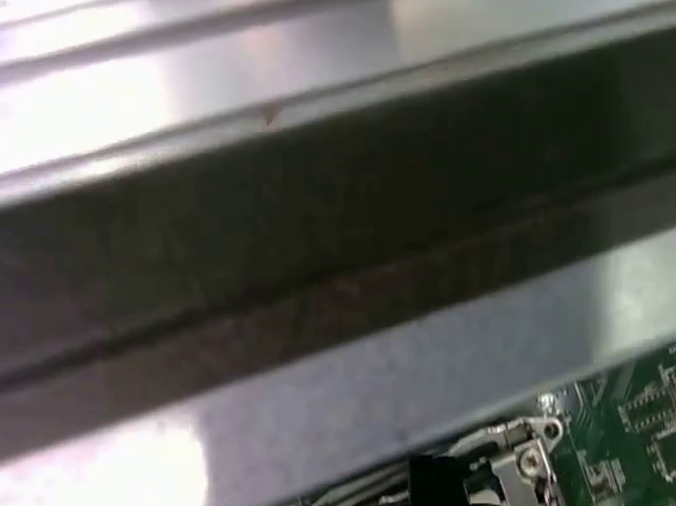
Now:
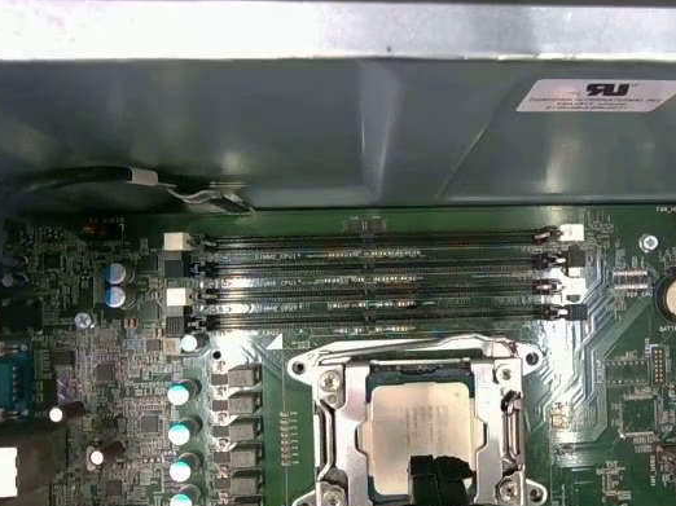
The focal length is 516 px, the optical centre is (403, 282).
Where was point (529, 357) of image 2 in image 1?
[547, 430]
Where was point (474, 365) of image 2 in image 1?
[495, 465]
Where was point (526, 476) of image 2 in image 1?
out of view
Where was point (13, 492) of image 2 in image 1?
out of view
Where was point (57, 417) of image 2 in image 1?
out of view
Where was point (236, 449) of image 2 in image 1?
out of view
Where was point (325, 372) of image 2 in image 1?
out of view
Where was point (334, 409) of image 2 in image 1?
out of view
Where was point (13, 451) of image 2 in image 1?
out of view
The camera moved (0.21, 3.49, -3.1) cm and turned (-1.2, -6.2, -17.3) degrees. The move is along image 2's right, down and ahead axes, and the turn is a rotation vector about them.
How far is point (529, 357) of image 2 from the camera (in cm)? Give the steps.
Same point in image 1: (547, 430)
Lens distortion: small
Without the rotation = (547, 430) rotated by (1.2, 6.2, 17.3) degrees = (556, 468)
Shift in y = 468 − 357 = 111 px
Pixels from centre = 468 − 282 = 186 px
Depth = (focal length × move down − pixels from centre × move ahead) ÷ shift = (516 × 3.49 − 186 × (-3.1)) ÷ 111 = (1800.84 − (-576.6)) ÷ 111 = 2377.44 ÷ 111 = 21.4 cm
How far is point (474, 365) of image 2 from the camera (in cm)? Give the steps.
Same point in image 1: (495, 465)
Lens distortion: small
Without the rotation = (495, 465) rotated by (1.2, 6.2, 17.3) degrees = (494, 484)
Shift in y = 484 − 365 = 119 px
Pixels from centre = 484 − 282 = 202 px
Depth = (focal length × move down − pixels from centre × move ahead) ÷ shift = (516 × 3.49 − 202 × (-3.1)) ÷ 119 = (1800.84 − (-626.2)) ÷ 119 = 2427.04 ÷ 119 = 20.4 cm
